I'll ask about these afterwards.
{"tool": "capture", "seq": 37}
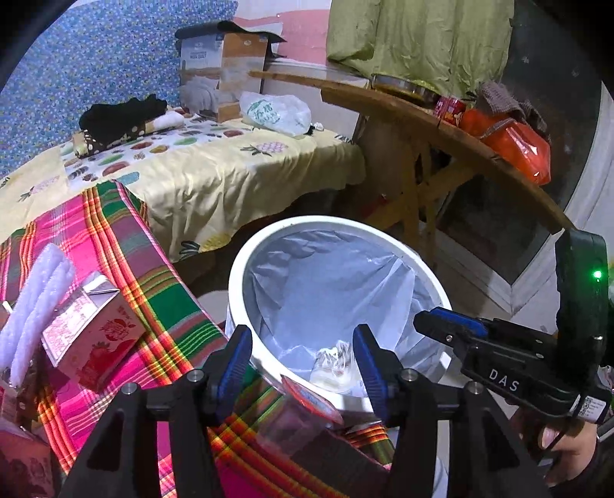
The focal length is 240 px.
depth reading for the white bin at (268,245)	262 mm
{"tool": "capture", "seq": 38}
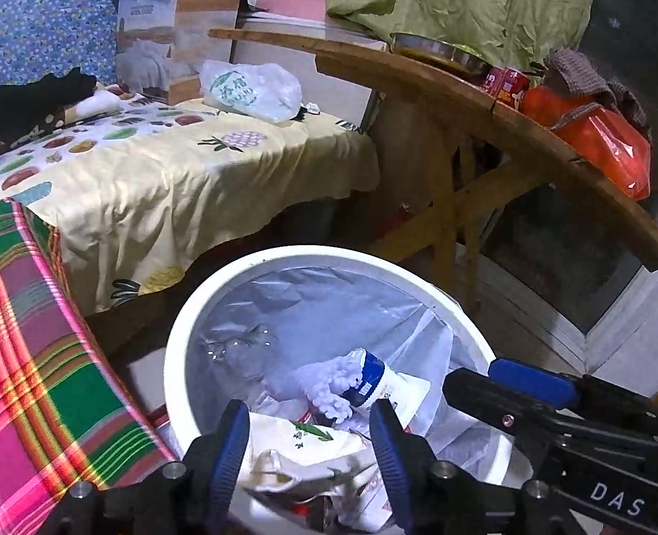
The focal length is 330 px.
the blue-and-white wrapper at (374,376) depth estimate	239 mm
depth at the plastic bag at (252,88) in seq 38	872 mm
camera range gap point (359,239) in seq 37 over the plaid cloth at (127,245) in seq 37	111 mm
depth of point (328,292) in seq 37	341 mm
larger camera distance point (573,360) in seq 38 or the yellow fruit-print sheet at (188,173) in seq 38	point (573,360) in seq 38
